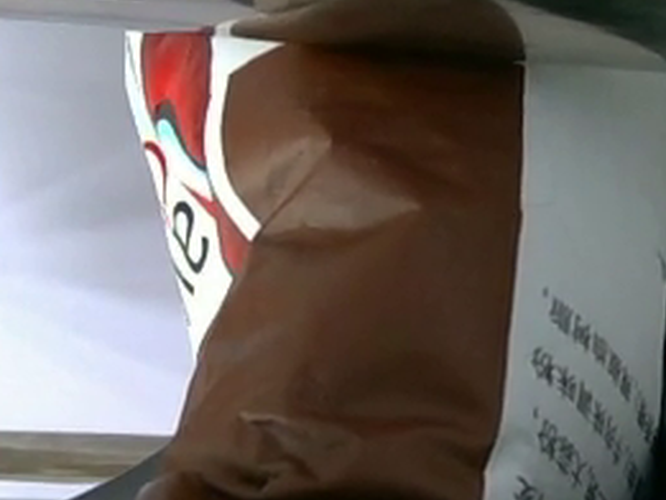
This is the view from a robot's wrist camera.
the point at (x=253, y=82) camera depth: 9.5 centimeters
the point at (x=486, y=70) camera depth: 9.0 centimeters
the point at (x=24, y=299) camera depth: 67.5 centimeters
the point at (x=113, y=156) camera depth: 56.4 centimeters
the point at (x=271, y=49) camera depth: 9.4 centimeters
